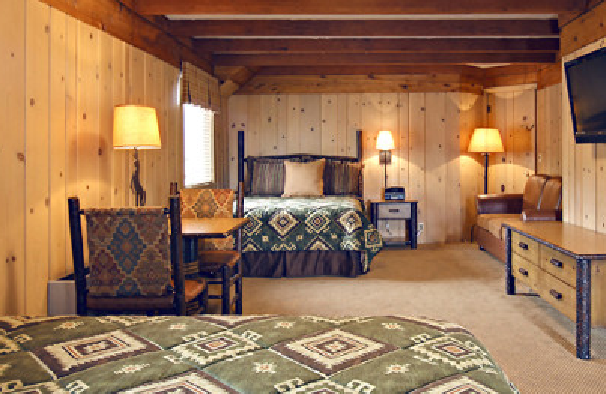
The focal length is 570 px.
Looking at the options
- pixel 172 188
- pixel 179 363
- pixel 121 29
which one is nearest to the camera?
pixel 179 363

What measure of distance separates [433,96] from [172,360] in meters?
6.93

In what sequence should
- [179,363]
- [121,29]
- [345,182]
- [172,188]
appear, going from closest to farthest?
1. [179,363]
2. [121,29]
3. [172,188]
4. [345,182]

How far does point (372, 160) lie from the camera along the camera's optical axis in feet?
25.3

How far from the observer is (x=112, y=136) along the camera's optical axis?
3834 millimetres

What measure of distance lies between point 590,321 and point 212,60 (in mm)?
4721

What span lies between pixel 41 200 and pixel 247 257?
2.75 metres

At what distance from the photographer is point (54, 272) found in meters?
3.12

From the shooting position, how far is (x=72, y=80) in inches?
129

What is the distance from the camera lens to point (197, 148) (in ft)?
20.6

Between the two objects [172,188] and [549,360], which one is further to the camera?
[172,188]

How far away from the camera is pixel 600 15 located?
407cm

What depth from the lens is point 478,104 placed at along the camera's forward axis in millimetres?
7834

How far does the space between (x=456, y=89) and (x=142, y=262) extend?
5.97 m

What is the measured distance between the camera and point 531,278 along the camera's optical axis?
415 cm

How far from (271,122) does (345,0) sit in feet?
11.8

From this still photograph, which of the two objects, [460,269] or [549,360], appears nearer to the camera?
[549,360]

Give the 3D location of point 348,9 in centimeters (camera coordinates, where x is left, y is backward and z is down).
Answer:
(-33, -423, -139)

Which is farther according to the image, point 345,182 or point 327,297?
point 345,182

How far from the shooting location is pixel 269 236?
546 cm

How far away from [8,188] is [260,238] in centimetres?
300

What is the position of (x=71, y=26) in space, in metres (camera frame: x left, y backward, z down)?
(1.34, -3.26, -0.98)

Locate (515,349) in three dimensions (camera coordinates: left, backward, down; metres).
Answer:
(-1.23, -3.34, 0.89)
